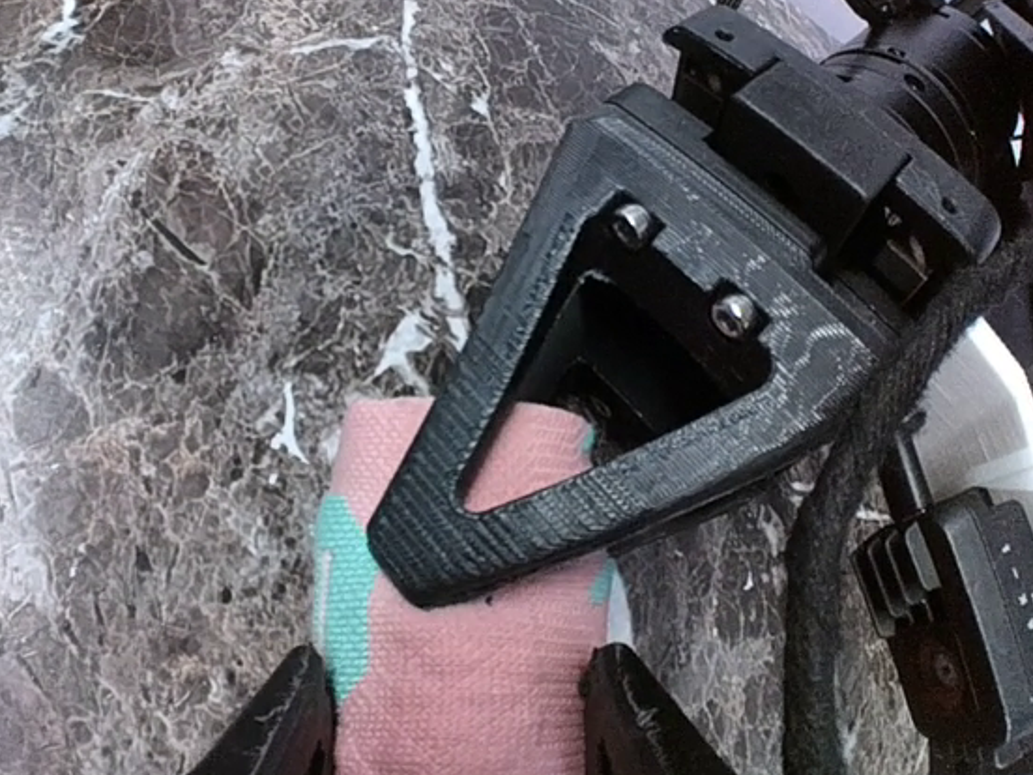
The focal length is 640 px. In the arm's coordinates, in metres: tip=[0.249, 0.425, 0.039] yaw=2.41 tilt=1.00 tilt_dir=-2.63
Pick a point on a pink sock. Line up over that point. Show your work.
Pink sock: pixel (457, 691)
Where the gripper would land: (460, 680)
Gap right in the picture: about -0.007 m
Gap up in the picture: about -0.001 m
Picture right, in the arm's axes = (cos(yaw), sin(yaw)) = (cos(2.41), sin(2.41)) = (-0.744, 0.668)
Picture up, in the arm's axes = (-sin(yaw), cos(yaw)) = (-0.668, -0.744)
Move = gap right * picture right + gap up * picture up = -0.007 * (-0.744, 0.668) + (-0.001) * (-0.668, -0.744) = (0.006, -0.004) m
New position = tip + move = (0.249, 0.425) + (0.006, -0.004) = (0.255, 0.421) m
Length of the move = sqrt(0.006^2 + (-0.004)^2) = 0.007 m
Lined up before the move (within 0.02 m)? 0.007 < 0.02, so yes
